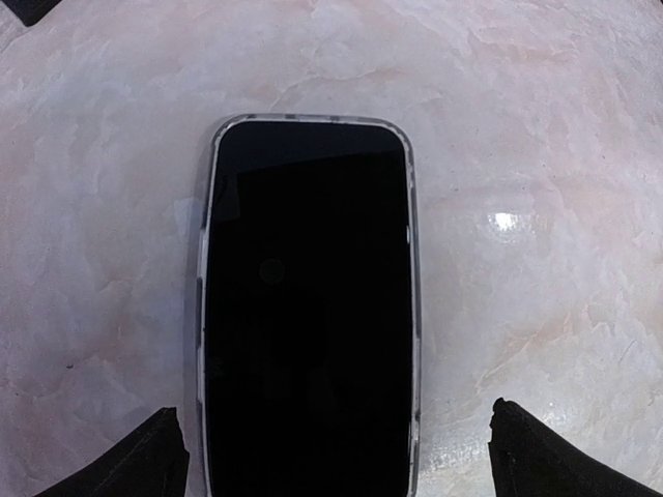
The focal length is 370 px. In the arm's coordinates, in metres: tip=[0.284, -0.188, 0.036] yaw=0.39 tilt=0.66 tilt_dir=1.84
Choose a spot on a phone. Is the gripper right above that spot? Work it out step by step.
Phone: pixel (309, 287)
Where the gripper would land: (330, 411)
Error right in the image ≈ -0.007 m
Error up in the image ≈ 0.043 m
Image right, in the arm's axes = (cos(yaw), sin(yaw)) = (cos(0.39), sin(0.39)) = (0.925, 0.380)
Image up, in the arm's axes = (-sin(yaw), cos(yaw)) = (-0.380, 0.925)
Move = error right * image right + error up * image up = -0.007 * (0.925, 0.380) + 0.043 * (-0.380, 0.925) = (-0.023, 0.037) m
Target = tip + move = (0.284, -0.188) + (-0.023, 0.037) = (0.261, -0.151) m
Distance to move = sqrt((-0.023)^2 + 0.037^2) = 0.044 m
Lined up (within 0.02 m)? 0.044 >= 0.02, so no
